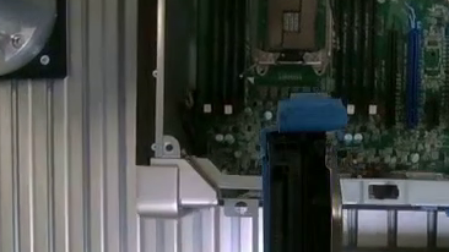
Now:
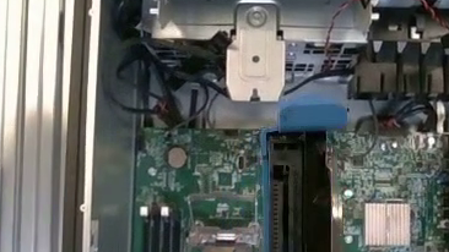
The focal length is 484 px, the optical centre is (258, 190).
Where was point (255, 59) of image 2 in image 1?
out of view
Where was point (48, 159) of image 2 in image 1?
out of view
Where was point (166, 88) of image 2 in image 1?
out of view
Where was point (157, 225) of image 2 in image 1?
out of view
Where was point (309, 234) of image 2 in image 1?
moved
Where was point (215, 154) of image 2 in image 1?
out of view
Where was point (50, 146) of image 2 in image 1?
out of view
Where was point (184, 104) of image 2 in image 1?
out of view
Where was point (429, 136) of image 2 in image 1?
out of view
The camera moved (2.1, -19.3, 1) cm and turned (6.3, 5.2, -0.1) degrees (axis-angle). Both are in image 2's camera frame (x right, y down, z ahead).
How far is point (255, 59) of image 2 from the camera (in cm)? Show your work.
Match in image 1: out of view, so can't triangulate
Estimated depth ≈ 40.7 cm
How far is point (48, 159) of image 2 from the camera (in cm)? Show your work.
Match in image 1: out of view, so can't triangulate
Estimated depth ≈ 50.4 cm
